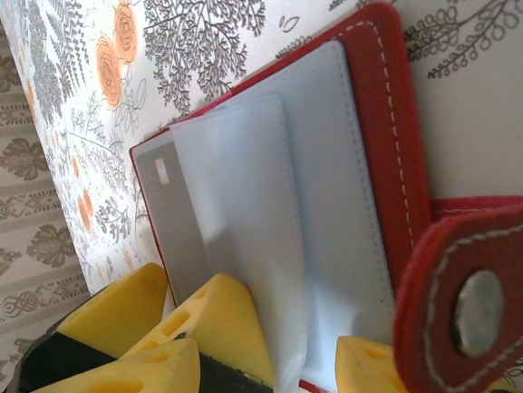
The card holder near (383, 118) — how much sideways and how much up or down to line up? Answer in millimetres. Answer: 24 mm to the right, then 59 mm up
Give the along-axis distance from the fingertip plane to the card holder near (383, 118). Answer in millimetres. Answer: 6 mm
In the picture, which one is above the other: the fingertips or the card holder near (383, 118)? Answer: the card holder near (383, 118)
